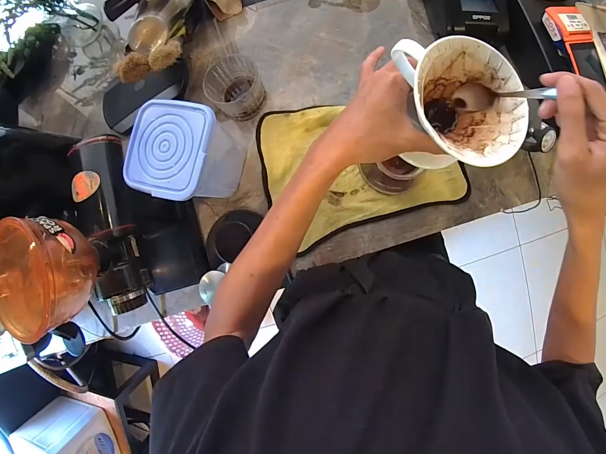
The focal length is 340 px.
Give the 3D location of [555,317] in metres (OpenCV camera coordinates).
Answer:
(0.272, 0.097, 0.283)

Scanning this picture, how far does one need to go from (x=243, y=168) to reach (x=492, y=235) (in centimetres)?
127.1

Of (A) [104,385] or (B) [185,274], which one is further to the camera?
(A) [104,385]

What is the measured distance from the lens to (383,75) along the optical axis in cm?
28.1

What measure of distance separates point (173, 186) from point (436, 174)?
1.277 ft

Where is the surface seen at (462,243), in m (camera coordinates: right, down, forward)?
(0.689, 0.069, 1.350)

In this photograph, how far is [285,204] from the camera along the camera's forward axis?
1.050ft

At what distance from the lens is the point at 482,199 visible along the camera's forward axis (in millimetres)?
506

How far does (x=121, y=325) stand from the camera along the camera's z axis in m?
0.566

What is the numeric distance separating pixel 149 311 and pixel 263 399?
40.9 cm

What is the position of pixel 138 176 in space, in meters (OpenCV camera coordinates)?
(-0.192, -0.059, 0.353)

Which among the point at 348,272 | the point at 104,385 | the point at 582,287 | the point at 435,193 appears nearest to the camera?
the point at 582,287

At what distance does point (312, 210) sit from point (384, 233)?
0.224 m

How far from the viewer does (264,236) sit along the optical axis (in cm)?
33.8

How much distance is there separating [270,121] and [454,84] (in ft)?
1.048

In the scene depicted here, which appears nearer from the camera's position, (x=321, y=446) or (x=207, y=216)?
(x=321, y=446)

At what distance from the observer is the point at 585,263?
0.706 ft

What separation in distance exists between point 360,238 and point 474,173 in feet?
0.731

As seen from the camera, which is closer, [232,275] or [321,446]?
[321,446]

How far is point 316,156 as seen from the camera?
0.981 ft

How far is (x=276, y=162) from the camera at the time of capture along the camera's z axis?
529 mm

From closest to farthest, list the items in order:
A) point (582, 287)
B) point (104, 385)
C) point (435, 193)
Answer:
point (582, 287) → point (435, 193) → point (104, 385)

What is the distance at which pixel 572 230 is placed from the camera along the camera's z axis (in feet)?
0.696
